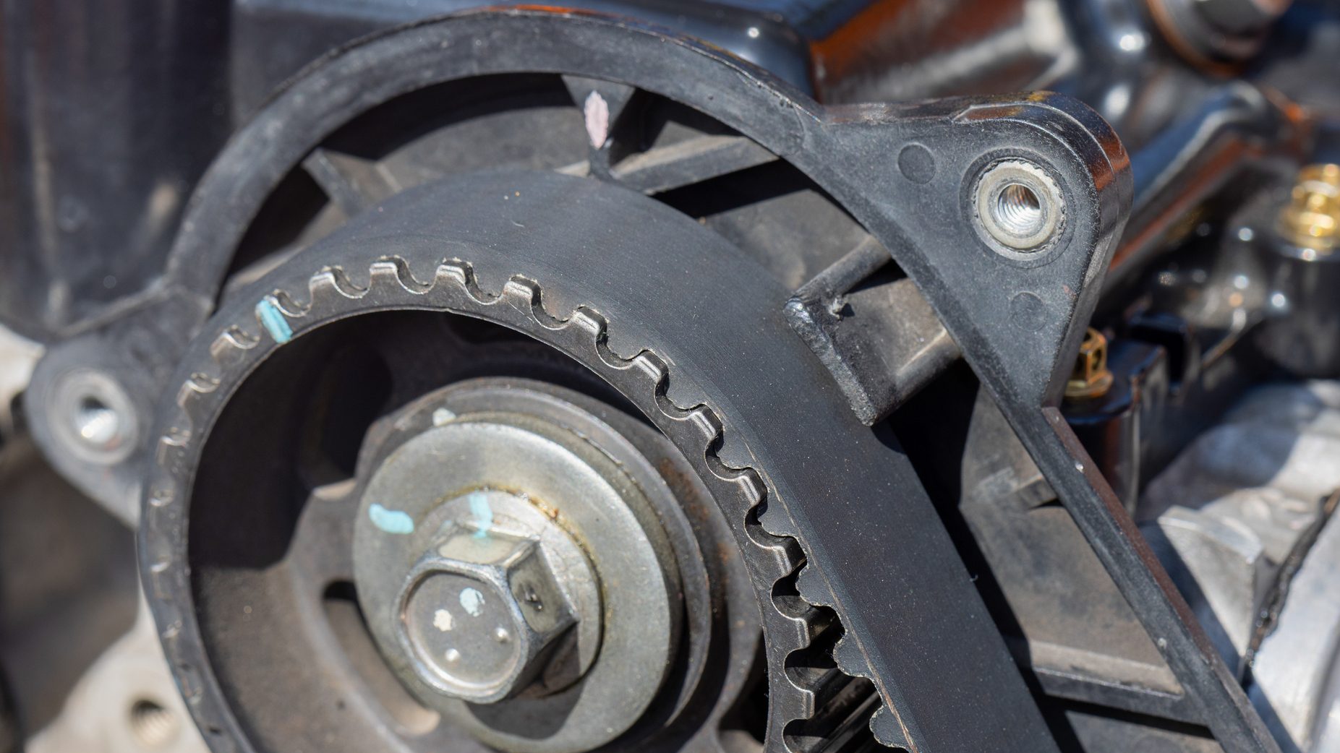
the central bolt near [489, 613] depth from viewpoint: 33.6 centimetres.
the spot at [571, 556] depth (from camera): 33.9 centimetres.
camera depth of the spot at [487, 465]: 34.4 centimetres.
direct distance the spot at [1000, 736]–the spot at [275, 411]: 11.6 centimetres.
depth at the spot at [275, 411]: 36.2 centimetres.
